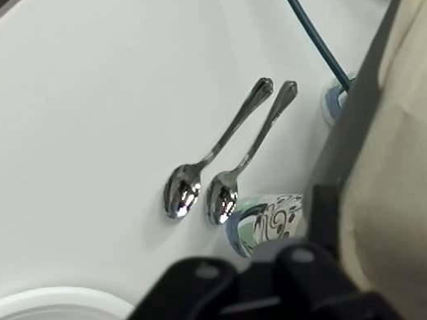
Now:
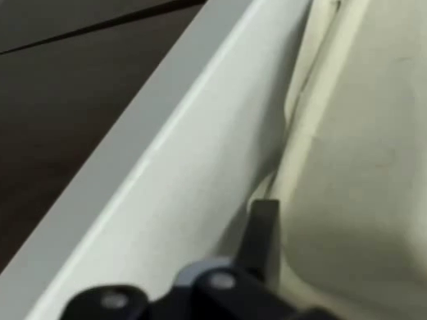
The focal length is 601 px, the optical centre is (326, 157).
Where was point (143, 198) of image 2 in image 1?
out of view
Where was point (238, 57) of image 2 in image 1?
out of view
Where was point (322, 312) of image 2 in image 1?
on the gripper
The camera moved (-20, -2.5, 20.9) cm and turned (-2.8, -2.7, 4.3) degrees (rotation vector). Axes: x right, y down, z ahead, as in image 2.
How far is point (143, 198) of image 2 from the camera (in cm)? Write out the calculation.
Match in image 1: out of view, so can't triangulate
Depth by eye ≈ 17.4 cm
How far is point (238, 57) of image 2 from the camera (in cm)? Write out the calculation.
Match in image 1: out of view, so can't triangulate
Depth by eye ≈ 19.5 cm
